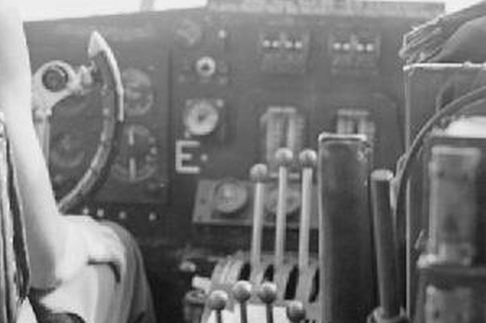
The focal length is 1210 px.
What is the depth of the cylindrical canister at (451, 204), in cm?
137.5
